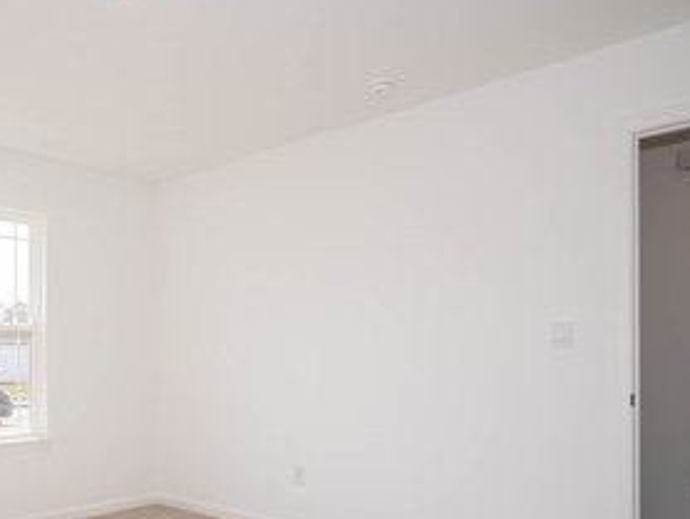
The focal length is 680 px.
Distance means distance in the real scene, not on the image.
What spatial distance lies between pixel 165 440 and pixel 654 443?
3.28m

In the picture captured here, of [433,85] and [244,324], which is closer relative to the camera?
[433,85]

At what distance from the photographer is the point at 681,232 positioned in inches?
192

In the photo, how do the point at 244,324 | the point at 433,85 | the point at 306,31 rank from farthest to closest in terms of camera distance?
the point at 244,324, the point at 433,85, the point at 306,31

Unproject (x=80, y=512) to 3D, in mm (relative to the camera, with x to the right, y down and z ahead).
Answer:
(-1857, 1788, 4317)

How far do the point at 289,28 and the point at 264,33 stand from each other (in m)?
0.11

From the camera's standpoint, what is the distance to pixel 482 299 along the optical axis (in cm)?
383

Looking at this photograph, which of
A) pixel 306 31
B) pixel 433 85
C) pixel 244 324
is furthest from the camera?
pixel 244 324

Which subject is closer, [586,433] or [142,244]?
[586,433]

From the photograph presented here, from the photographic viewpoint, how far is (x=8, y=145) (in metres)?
4.15

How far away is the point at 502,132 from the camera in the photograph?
3895mm

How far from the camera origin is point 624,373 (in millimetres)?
3435

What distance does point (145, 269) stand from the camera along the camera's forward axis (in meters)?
5.17

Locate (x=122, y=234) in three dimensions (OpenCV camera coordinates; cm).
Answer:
(-171, -20, 502)

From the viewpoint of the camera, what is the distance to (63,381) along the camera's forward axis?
4377mm

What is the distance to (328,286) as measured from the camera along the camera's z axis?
4364 millimetres

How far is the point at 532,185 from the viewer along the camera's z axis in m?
3.78

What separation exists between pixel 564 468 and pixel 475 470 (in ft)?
1.40

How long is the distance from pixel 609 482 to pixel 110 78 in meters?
3.04

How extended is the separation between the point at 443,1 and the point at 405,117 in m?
1.18

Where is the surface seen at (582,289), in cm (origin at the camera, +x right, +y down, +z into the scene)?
(104, 18, 359)

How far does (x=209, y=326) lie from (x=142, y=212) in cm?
111

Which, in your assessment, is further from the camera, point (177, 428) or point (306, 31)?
point (177, 428)
